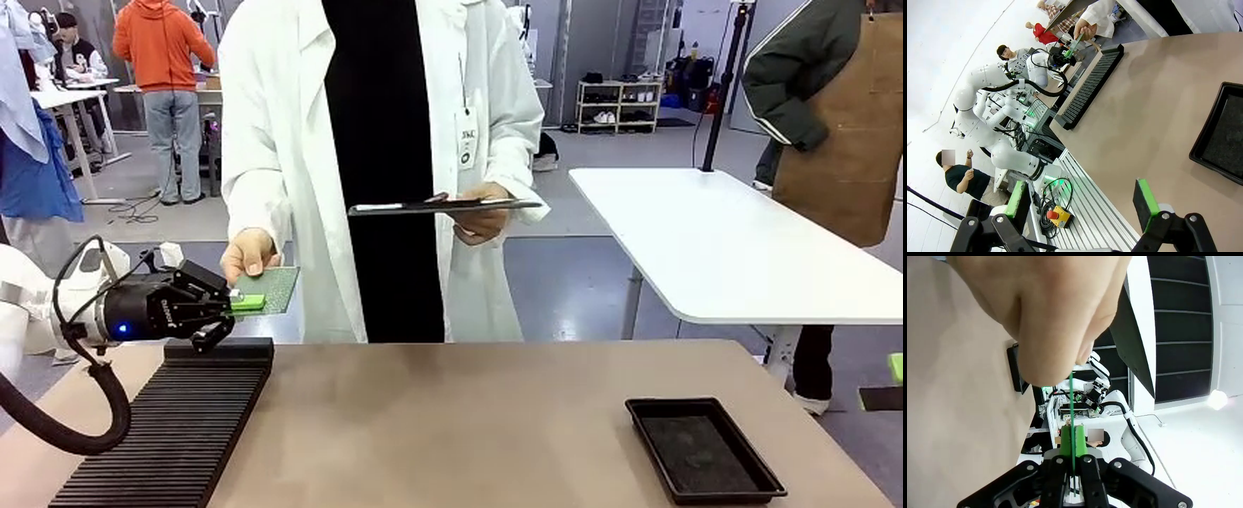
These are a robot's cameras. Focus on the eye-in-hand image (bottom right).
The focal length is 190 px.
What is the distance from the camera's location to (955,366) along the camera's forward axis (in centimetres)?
31.9

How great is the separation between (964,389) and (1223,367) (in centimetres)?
607.9

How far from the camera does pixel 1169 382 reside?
5.02m

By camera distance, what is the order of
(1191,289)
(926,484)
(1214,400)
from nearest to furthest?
(926,484), (1214,400), (1191,289)

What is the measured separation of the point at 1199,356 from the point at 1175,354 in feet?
2.96

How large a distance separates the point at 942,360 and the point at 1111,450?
4091 millimetres

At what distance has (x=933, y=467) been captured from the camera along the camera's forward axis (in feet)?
0.70

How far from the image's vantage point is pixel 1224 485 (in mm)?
2247

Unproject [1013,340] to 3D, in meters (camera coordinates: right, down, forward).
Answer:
(-0.244, -0.175, 0.708)

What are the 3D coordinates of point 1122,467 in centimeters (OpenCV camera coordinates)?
(3.1, 5.4, 11.4)

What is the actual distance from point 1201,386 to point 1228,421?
161.1 centimetres

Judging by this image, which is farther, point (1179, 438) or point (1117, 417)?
point (1117, 417)

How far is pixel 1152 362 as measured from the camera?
182.56 inches

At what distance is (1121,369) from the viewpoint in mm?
4975

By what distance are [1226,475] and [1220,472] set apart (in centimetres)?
14.8

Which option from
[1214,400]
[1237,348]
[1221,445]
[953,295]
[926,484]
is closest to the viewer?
[926,484]

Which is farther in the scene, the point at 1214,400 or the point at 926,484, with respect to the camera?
the point at 1214,400

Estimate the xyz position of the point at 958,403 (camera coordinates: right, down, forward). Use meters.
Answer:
(-0.225, 0.035, 0.319)

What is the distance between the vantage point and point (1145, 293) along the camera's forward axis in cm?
401.3

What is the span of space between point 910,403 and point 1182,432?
483.9 cm

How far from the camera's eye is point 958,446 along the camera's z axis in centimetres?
29.6

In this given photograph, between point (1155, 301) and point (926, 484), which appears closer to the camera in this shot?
point (926, 484)

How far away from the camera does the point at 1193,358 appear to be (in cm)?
477.1
